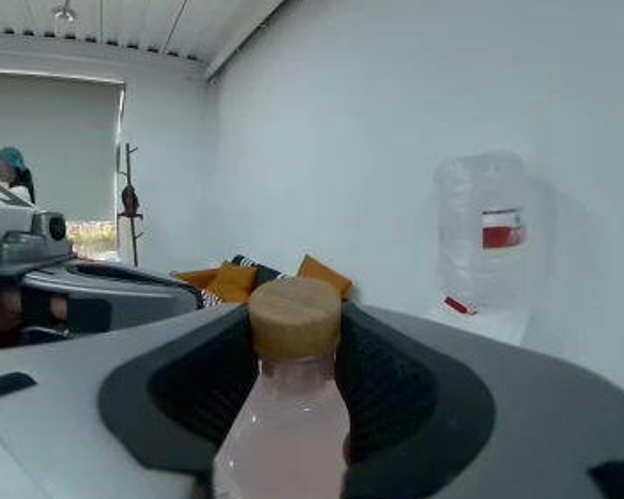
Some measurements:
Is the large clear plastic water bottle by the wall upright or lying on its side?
The large clear bottle is standing upright.

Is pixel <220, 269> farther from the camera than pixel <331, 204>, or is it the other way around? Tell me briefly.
That's pixel <220, 269>.

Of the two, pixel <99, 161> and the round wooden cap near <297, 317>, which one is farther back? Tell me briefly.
Pixel <99, 161>, I'd say.

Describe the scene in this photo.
A bottle with a round wooden top is close to the camera, framed by the grey and black parts of a gripper. Behind it is a white-walled room with orange cushions, a large clear plastic bottle and a coat stand near a window with a blind. Part of a person wearing a blue-green head covering shows at the left edge, near some grey equipment.

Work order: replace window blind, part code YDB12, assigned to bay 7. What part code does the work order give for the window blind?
YDB12

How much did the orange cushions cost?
The photo can't show what the cushions cost, so I can't tell.

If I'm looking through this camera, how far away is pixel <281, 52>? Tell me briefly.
1.7 meters or so.

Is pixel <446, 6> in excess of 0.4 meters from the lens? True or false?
true

